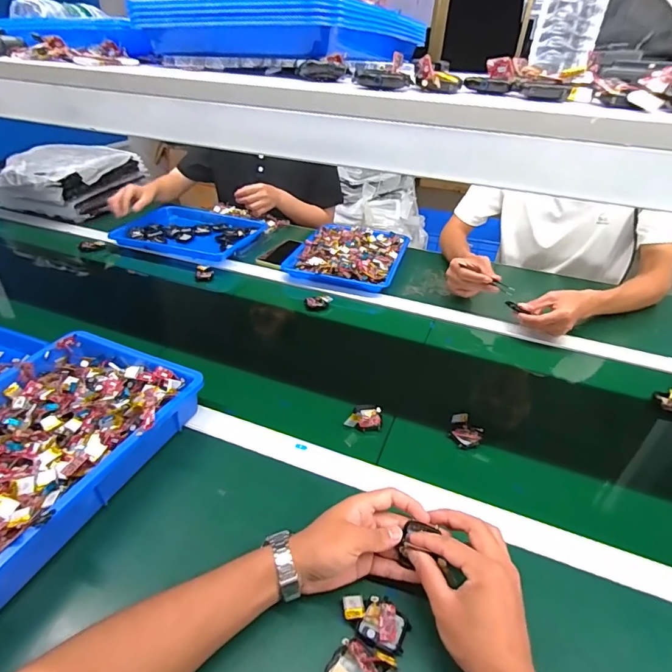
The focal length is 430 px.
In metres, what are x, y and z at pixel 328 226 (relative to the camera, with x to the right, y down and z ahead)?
(-0.020, -0.286, 1.126)

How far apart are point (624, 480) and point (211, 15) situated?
103.3 centimetres

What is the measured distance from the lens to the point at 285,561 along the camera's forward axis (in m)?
0.387

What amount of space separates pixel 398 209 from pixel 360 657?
149.0cm

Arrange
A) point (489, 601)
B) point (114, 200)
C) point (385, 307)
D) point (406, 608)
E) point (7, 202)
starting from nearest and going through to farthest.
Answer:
point (489, 601) < point (406, 608) < point (385, 307) < point (114, 200) < point (7, 202)

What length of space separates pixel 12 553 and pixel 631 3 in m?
1.089

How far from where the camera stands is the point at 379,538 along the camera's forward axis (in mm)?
404

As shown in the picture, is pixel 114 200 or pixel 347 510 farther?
pixel 114 200

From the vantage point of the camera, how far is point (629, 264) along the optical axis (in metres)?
0.980

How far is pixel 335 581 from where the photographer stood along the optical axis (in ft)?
1.366

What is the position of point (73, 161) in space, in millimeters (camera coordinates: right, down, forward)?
(-692, -462, 1136)

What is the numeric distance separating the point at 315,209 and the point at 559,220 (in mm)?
635

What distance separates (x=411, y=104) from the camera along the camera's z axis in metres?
0.330

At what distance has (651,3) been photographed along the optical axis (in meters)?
0.682

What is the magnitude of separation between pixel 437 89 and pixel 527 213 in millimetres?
762

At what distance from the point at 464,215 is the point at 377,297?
0.381m

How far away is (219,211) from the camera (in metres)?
1.218

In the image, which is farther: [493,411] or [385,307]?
[493,411]

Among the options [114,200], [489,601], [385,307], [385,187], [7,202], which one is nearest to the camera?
[489,601]

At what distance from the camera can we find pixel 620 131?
28.8 cm

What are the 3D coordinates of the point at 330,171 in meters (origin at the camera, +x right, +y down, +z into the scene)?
(-0.015, -0.468, 1.228)

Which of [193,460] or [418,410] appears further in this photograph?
[418,410]

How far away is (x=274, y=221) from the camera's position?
3.834 feet
